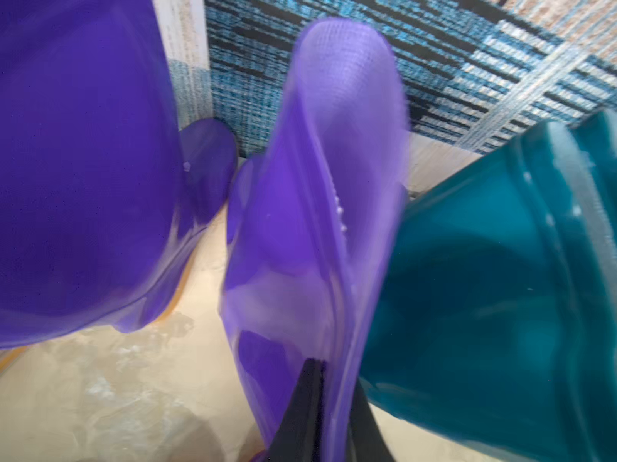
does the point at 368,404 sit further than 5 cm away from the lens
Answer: Yes.
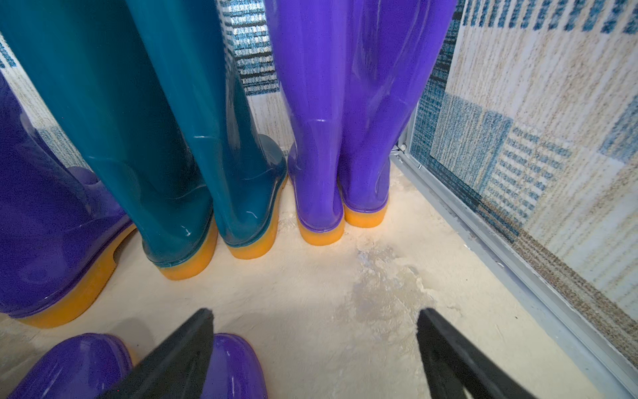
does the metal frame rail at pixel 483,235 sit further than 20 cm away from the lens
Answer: Yes.
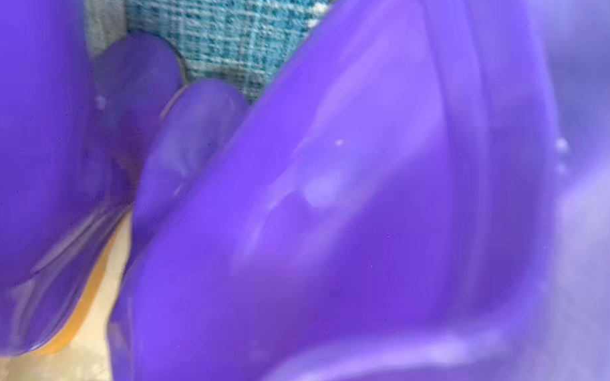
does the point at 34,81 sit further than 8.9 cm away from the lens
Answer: Yes.
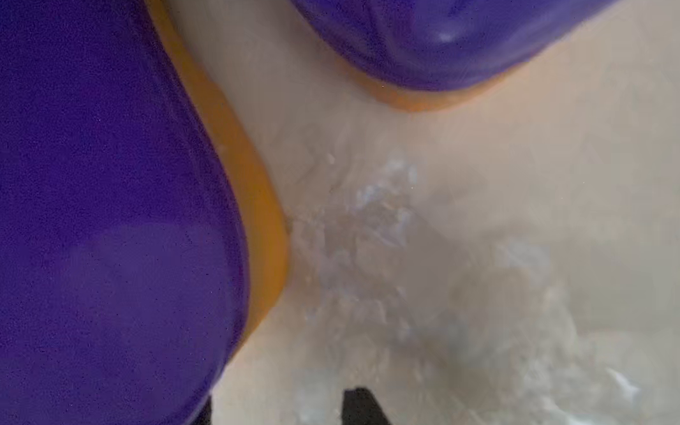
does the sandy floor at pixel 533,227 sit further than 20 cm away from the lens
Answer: No.
